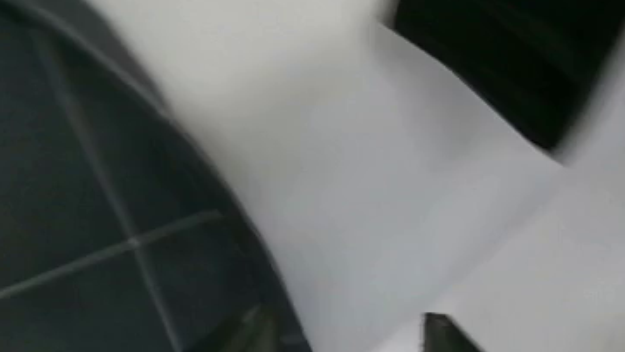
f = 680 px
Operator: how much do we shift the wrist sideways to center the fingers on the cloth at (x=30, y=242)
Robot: That's 18.1 centimeters left.
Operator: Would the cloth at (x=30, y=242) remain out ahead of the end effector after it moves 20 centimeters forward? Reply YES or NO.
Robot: NO
